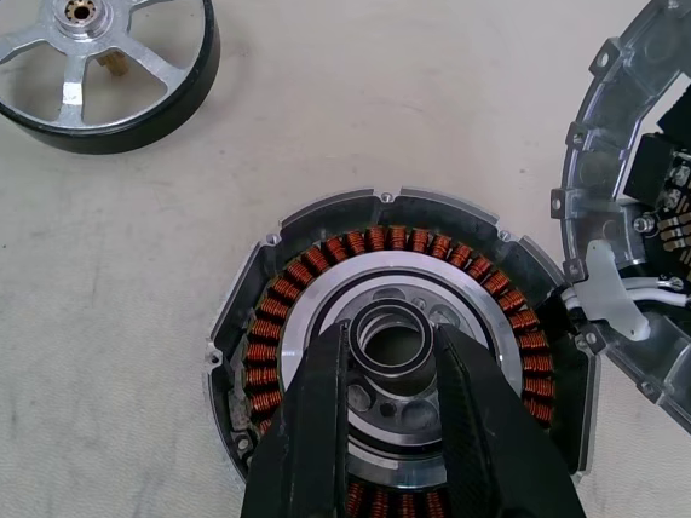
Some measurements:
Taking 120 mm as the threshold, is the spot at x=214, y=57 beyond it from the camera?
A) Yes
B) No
A) Yes
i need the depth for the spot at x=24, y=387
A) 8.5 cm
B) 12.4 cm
B) 12.4 cm
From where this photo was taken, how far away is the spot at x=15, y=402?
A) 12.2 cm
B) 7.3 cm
A) 12.2 cm
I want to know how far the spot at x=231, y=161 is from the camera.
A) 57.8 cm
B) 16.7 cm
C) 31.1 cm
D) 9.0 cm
B) 16.7 cm
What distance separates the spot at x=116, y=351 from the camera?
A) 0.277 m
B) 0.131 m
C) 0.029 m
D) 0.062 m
B) 0.131 m
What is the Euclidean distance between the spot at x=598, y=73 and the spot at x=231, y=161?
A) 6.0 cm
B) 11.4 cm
B) 11.4 cm
